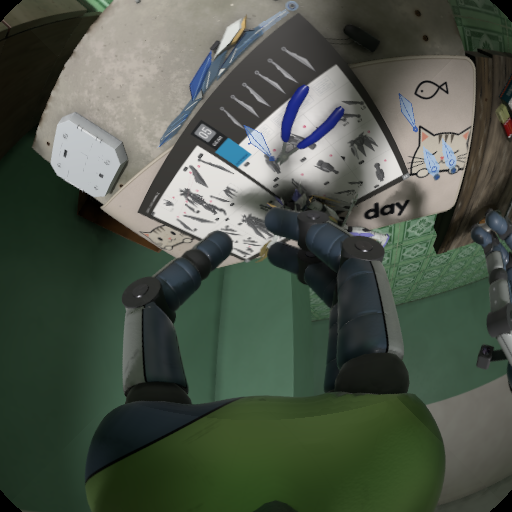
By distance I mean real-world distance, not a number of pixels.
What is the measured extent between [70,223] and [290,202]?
2.014 feet

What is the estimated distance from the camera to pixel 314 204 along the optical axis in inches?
11.36

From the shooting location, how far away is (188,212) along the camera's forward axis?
34.1 cm

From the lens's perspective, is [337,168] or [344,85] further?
[337,168]

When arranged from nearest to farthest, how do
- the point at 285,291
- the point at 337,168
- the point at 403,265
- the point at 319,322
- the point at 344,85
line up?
1. the point at 344,85
2. the point at 337,168
3. the point at 285,291
4. the point at 403,265
5. the point at 319,322

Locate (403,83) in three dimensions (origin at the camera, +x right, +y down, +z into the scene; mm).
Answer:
(164, -192, 133)

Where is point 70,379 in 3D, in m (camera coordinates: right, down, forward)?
(-0.492, 0.328, 0.327)

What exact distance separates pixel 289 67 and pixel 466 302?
2640 mm

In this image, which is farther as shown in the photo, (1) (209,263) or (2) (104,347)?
(2) (104,347)

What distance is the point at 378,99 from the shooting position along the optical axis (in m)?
0.16

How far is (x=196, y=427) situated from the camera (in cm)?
2.7

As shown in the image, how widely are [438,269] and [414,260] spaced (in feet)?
1.33

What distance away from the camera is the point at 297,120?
7.82 inches

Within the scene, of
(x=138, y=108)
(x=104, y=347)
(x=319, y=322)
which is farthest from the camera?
(x=319, y=322)

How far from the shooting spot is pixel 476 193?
0.24 m

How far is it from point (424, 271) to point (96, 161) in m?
1.76

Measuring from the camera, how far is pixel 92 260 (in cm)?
49.4

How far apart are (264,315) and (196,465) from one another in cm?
87.2

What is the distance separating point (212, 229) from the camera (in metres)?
0.38

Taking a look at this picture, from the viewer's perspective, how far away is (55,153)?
187 mm

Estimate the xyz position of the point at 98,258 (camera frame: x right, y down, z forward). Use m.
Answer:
(-0.482, 0.008, 0.514)

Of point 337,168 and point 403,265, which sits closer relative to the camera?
point 337,168

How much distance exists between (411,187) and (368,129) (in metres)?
0.14
